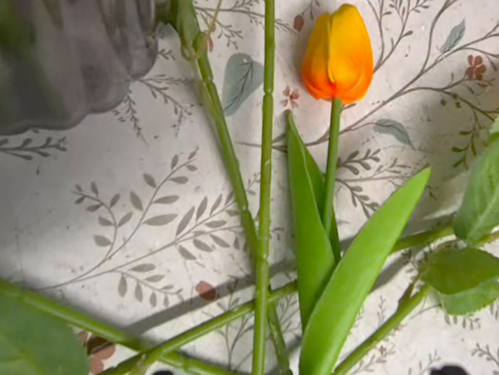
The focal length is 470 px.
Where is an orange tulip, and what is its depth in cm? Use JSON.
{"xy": [336, 61], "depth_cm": 21.3}
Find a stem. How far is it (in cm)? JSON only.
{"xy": [336, 104], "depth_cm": 22.0}
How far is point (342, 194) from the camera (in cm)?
23.6
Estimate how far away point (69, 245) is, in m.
0.185
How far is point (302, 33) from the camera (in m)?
0.241
